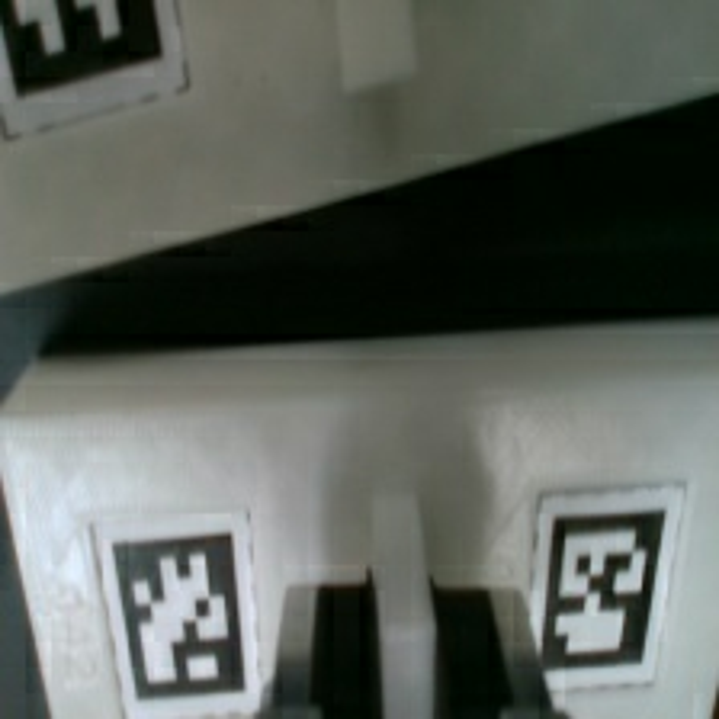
Q1. The spot at column 544, row 422 closer than 10 cm to the lens?
A1. yes

Q2. What's the depth to the spot at column 171, row 685 in cm? Number only.
A2. 8.3

Q3. So how far is the spot at column 544, row 422 from the spot at column 216, row 194 in cm? Number only.
A3. 5.1

Q4. the spot at column 200, row 235 further than 18 cm from cam
A4. no

Q5. What's the camera depth reading for the spot at column 223, row 447 in cm? Number only.
A5. 7.4

Q6. Report the depth value at the spot at column 544, row 560. I need it in cm. Number only.
A6. 7.9

